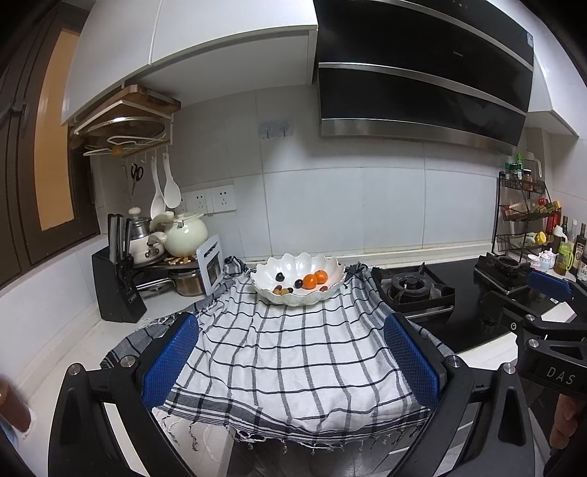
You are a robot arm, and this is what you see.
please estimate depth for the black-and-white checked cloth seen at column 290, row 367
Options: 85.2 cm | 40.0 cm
40.0 cm
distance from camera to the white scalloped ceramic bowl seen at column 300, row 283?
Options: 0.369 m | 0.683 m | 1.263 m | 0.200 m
0.683 m
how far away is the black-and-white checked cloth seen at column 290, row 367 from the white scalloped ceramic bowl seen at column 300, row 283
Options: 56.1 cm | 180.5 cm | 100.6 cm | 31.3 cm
31.3 cm
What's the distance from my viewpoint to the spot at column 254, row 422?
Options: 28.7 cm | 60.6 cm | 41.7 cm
28.7 cm
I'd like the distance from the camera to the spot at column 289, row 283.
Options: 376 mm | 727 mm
727 mm
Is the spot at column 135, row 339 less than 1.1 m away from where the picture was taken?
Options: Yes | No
Yes
